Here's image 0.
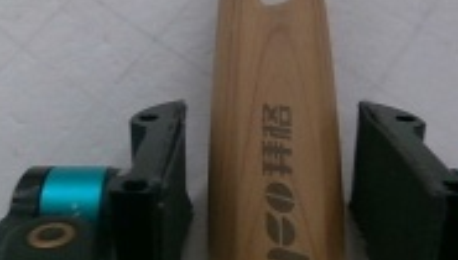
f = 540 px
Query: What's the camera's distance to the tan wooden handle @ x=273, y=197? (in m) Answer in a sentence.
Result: I'd say 0.088 m.
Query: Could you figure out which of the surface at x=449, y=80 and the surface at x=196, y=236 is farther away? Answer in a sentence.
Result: I'd go with the surface at x=449, y=80.
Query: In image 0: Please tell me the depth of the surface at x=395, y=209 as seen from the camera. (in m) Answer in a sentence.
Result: That's 0.082 m.
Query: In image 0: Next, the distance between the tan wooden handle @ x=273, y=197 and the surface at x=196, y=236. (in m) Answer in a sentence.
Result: It's about 0.016 m.
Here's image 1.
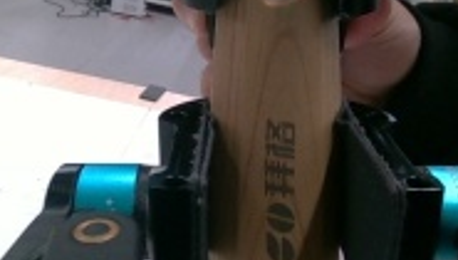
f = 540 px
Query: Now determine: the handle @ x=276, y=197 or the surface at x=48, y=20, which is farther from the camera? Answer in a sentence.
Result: The surface at x=48, y=20 lies farther out.
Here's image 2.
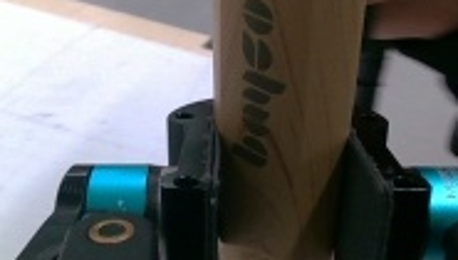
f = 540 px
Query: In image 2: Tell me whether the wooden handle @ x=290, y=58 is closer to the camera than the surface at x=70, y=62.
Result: yes
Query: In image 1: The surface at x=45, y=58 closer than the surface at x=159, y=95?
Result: no
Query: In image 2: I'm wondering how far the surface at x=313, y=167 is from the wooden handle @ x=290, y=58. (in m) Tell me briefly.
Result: Around 0.021 m, point to point.
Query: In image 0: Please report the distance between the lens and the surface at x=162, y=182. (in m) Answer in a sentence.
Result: Its depth is about 0.070 m.
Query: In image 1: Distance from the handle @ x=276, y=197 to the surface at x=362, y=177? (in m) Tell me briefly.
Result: Best guess: 0.013 m.
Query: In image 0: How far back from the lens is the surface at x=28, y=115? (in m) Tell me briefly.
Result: 0.118 m from the camera.
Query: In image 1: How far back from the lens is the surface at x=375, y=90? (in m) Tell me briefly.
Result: 0.233 m, roughly.
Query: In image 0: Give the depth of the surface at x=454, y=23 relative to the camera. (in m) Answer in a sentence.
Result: That's 0.128 m.
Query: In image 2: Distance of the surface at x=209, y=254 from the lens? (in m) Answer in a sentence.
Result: Its depth is about 0.079 m.
